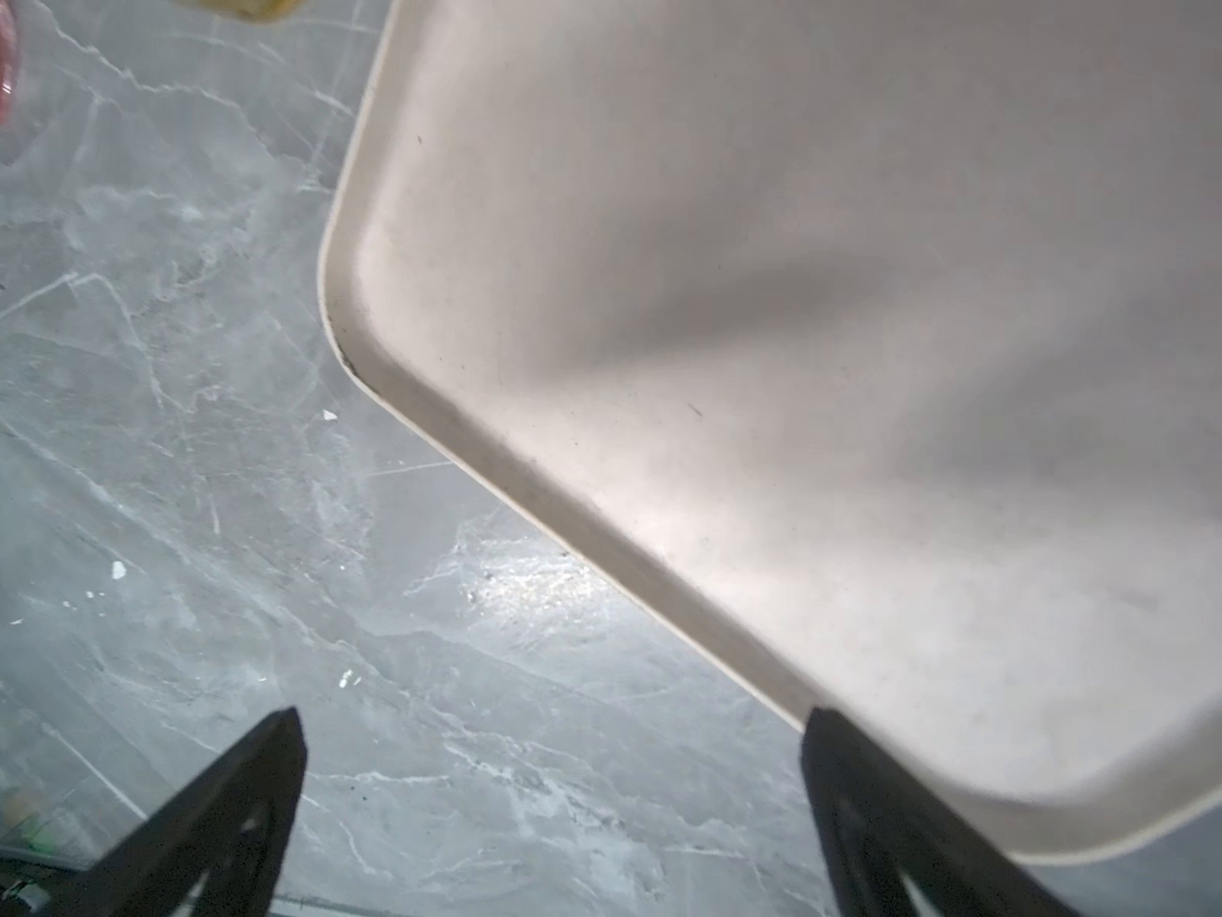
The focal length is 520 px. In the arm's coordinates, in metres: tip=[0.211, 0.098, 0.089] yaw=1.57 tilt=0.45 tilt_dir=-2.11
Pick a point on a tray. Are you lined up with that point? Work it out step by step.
Tray: at (799, 281)
Going straight down, the gripper lands at: (636, 550)
Offset right in the picture ~ 0.039 m
Offset up in the picture ~ 0.078 m
Picture right, in the arm's axes = (cos(yaw), sin(yaw)) = (cos(1.57), sin(1.57)) = (0.001, 1.000)
Picture up, in the arm's axes = (-sin(yaw), cos(yaw)) = (-1.000, 0.001)
Move = offset right * picture right + offset up * picture up = 0.039 * (0.001, 1.000) + 0.078 * (-1.000, 0.001) = (-0.078, 0.039) m
Target = tip + move = (0.211, 0.098) + (-0.078, 0.039) = (0.133, 0.137) m
Length of the move = sqrt((-0.078)**2 + 0.039**2) = 0.087 m
Lined up (within 0.02 m)? 0.087 >= 0.02, so no
